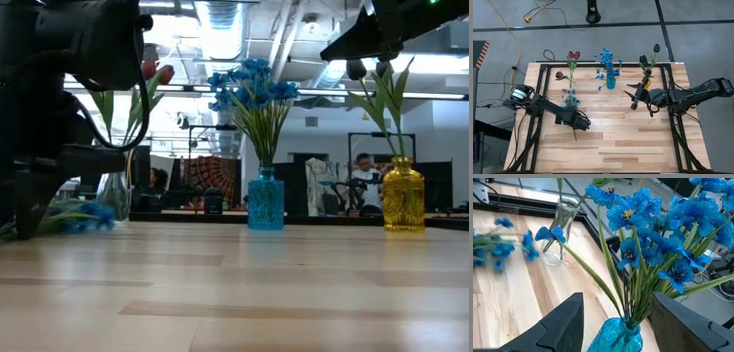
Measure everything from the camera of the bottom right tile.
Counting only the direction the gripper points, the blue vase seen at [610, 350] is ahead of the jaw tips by 0.145 meters.
